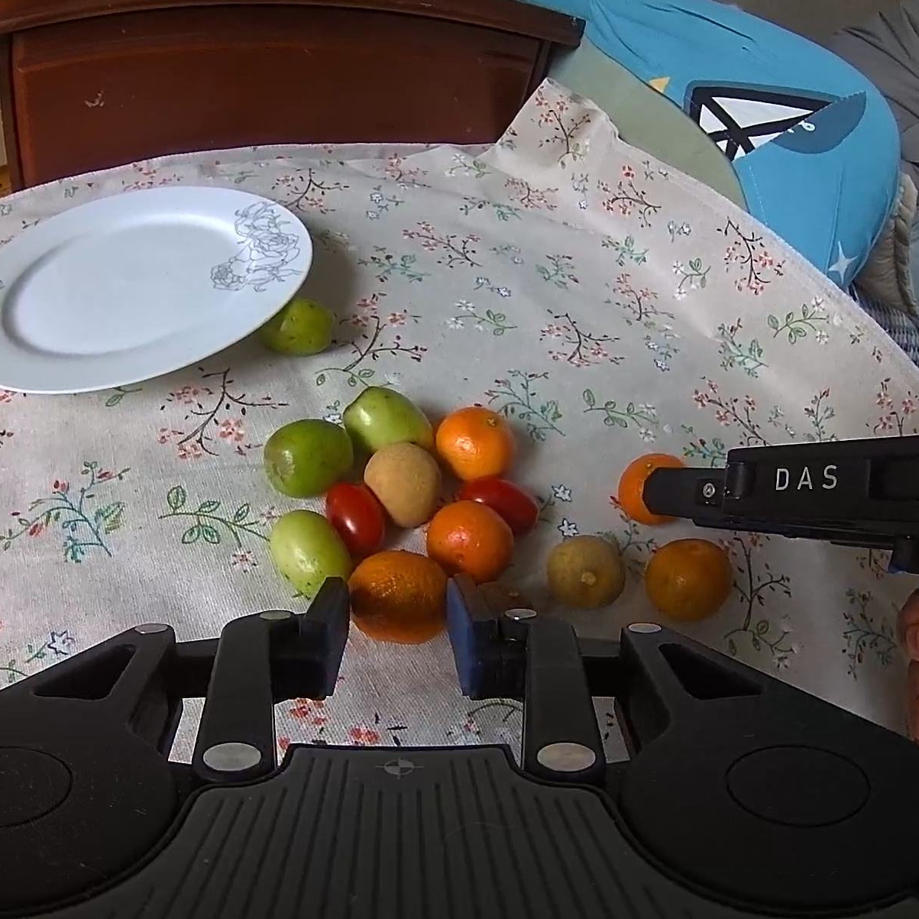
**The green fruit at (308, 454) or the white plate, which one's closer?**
green fruit

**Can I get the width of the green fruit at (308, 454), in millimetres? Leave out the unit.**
33

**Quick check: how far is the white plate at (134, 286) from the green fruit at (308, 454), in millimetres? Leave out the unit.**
165

